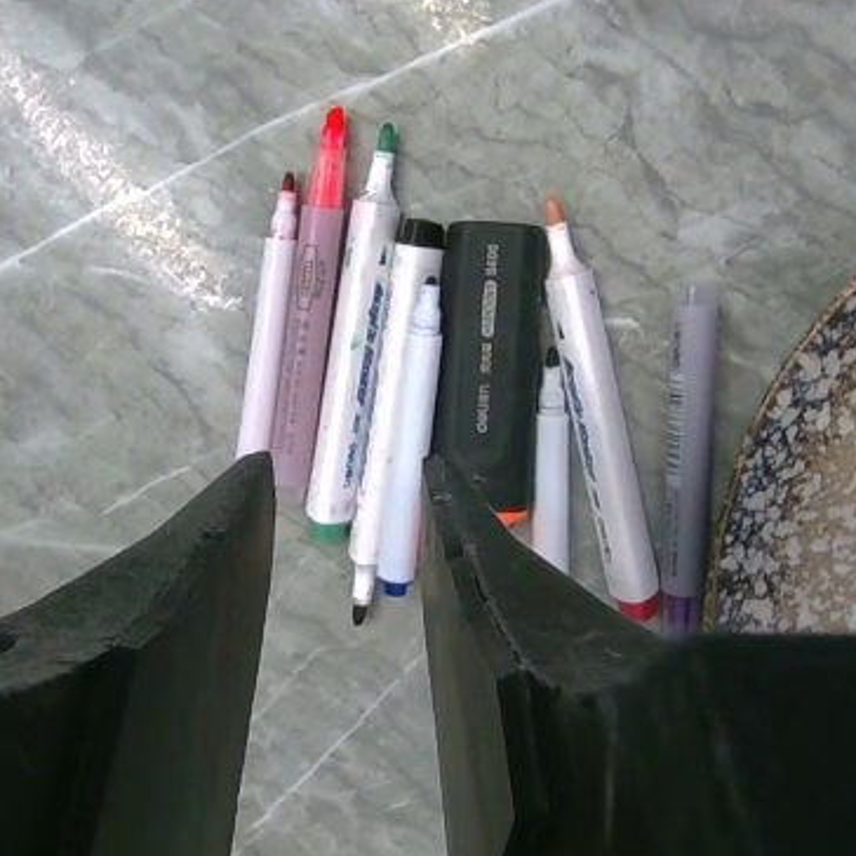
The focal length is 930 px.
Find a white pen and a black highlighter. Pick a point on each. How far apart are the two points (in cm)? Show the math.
White pen: at (605, 452), depth ~ 23.5 cm
Black highlighter: at (495, 262), depth ~ 23.0 cm
Difference in the image plane ~ 5.6 cm
Depth difference = 23.5 - 23.0 = 0.5 cm
Total distance = sqrt(difference in the image plane**2 + depth difference**2) = sqrt(5.6**2 + 0.5**2) = 5.6 cm
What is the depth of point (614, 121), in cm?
23.2
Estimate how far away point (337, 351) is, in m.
0.24
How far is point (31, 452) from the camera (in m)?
0.27
